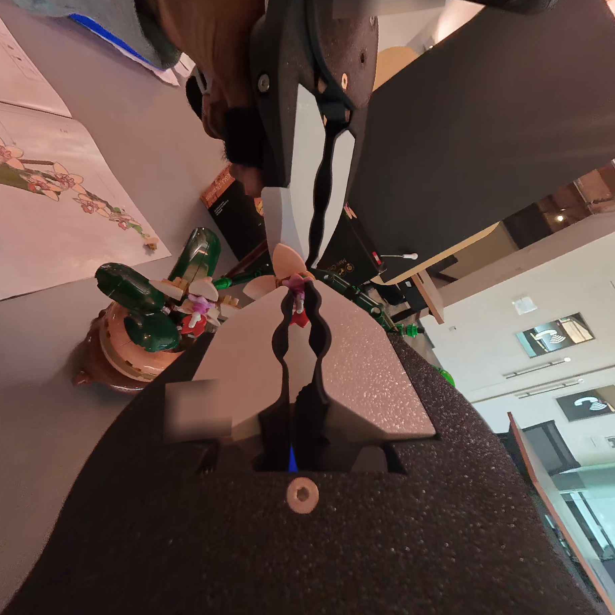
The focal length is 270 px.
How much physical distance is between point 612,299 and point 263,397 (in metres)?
5.348

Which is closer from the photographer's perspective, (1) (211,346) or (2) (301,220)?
(1) (211,346)

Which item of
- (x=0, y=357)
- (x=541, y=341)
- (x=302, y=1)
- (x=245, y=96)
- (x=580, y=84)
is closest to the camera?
(x=302, y=1)

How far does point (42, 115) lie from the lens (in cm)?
29.3

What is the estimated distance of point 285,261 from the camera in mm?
145

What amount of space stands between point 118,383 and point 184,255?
107mm

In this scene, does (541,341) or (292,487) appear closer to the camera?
(292,487)

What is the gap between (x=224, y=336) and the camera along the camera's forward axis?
9.1 centimetres

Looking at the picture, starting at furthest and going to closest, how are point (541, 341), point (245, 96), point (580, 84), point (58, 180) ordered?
point (541, 341) > point (580, 84) > point (58, 180) > point (245, 96)

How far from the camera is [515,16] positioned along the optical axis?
15.62 inches

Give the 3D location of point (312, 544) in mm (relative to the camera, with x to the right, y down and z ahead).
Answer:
(1, 38, 43)

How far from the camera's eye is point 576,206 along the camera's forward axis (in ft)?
14.999

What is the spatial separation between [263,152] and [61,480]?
0.820 feet

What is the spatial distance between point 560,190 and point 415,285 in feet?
17.159

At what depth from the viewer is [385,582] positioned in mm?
40

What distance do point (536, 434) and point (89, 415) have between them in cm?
333.5

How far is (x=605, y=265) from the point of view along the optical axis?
3.555 m

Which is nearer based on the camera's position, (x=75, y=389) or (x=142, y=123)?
(x=75, y=389)

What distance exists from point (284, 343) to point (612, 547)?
21.393 feet

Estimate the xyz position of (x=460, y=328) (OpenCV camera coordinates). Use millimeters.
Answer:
(2481, 338, 4423)

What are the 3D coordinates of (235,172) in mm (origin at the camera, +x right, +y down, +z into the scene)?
(-41, -76, 152)

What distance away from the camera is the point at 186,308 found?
15.1 cm

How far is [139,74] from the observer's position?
469 millimetres
